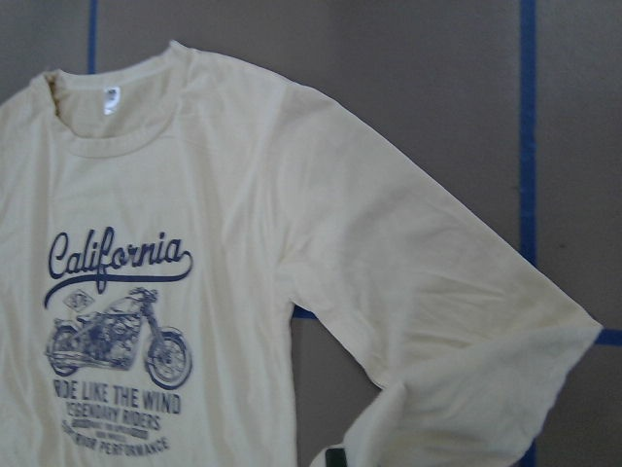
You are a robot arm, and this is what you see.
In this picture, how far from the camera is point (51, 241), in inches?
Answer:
17.9
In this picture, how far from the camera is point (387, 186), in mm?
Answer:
339
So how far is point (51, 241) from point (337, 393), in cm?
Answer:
32.5
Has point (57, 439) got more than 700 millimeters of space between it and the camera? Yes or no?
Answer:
No.
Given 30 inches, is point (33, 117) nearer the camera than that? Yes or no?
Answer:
Yes.
